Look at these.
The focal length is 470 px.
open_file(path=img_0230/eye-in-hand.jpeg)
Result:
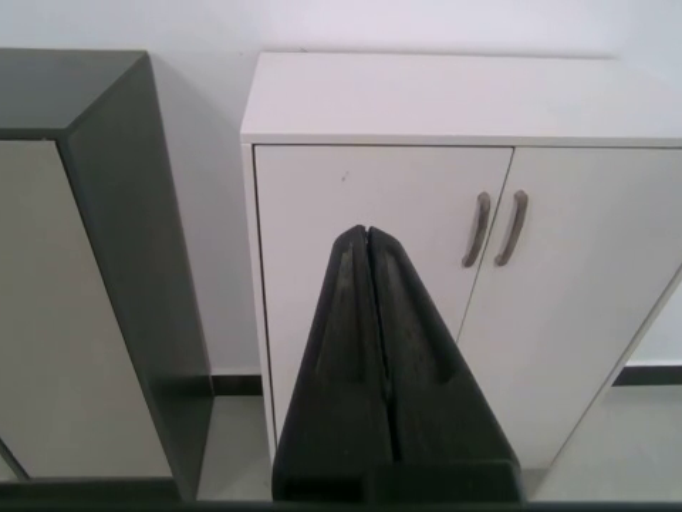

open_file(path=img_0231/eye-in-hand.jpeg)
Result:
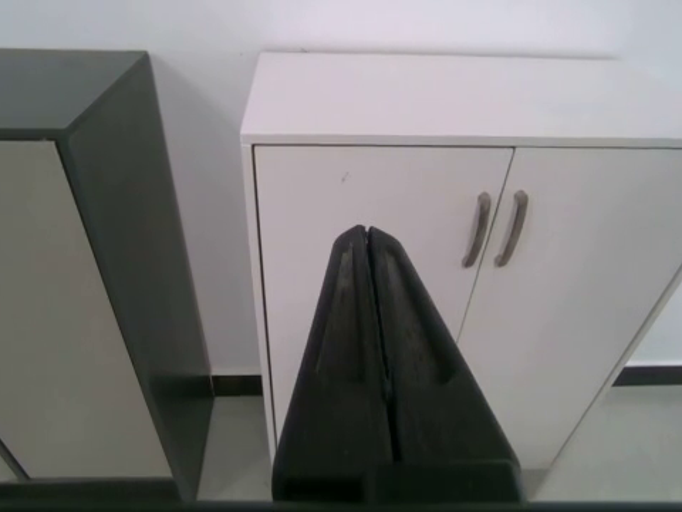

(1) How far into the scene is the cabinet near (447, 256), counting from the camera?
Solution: 51.6 centimeters
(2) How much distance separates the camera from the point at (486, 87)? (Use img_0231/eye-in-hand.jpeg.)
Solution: 54.4 centimeters
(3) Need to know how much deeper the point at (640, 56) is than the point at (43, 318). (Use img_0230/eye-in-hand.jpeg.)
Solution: 15.5 centimeters
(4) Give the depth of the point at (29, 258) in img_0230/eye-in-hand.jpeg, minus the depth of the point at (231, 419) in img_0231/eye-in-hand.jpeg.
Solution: -56.3 centimeters
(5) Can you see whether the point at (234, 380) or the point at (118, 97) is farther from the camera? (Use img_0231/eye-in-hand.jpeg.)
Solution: the point at (234, 380)
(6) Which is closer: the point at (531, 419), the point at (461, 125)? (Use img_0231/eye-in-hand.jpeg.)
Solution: the point at (461, 125)
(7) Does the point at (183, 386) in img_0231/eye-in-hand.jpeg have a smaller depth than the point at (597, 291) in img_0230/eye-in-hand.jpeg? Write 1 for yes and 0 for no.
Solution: 0
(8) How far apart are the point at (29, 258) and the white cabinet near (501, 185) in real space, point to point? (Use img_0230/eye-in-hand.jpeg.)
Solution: 48.6 centimeters
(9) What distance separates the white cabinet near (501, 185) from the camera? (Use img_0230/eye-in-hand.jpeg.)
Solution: 46.6 centimeters
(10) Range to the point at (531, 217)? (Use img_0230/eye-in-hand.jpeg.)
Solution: 49.1 centimeters
